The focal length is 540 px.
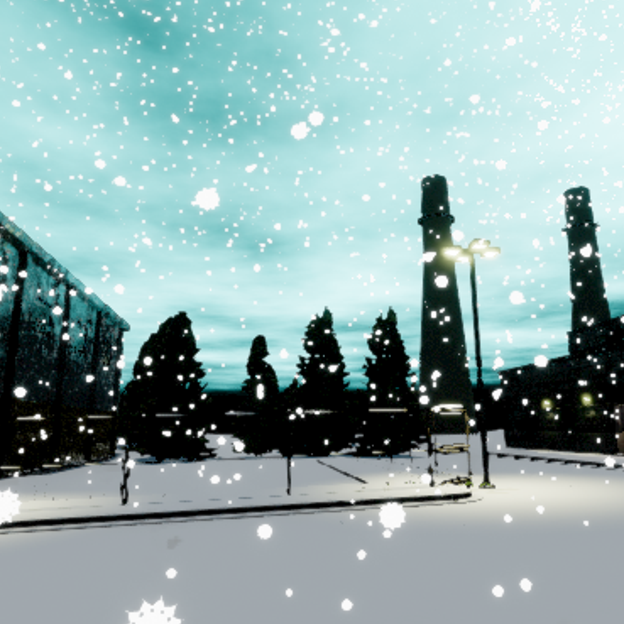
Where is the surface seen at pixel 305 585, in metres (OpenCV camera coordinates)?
(-0.04, 4.69, 9.34)

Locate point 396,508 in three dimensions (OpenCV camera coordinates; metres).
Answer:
(0.44, 0.98, 2.66)

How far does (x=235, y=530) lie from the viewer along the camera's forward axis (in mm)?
15025

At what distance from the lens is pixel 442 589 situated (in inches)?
339

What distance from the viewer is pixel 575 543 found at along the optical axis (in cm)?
1114

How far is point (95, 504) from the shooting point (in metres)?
19.9

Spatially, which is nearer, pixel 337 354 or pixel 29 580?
pixel 29 580

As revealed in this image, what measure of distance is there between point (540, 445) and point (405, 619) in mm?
44501

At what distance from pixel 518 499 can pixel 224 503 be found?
1006cm

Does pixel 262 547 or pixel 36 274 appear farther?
pixel 36 274

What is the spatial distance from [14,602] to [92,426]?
51574 mm

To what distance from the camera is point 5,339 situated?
3894 cm

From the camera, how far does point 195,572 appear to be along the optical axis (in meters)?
10.7

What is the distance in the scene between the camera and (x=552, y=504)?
651 inches

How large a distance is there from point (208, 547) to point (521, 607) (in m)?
7.79

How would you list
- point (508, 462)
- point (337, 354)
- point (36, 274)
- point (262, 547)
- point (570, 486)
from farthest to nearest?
point (337, 354), point (36, 274), point (508, 462), point (570, 486), point (262, 547)

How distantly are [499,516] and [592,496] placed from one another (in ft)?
17.9

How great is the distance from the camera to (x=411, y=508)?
56.8 feet

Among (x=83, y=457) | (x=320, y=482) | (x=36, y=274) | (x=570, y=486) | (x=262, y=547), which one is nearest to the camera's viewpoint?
(x=262, y=547)

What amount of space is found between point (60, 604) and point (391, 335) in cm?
3902

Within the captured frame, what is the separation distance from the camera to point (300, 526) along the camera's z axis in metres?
15.0

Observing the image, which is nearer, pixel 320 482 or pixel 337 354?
pixel 320 482

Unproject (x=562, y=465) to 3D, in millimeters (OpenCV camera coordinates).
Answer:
(15113, 9274, 30692)
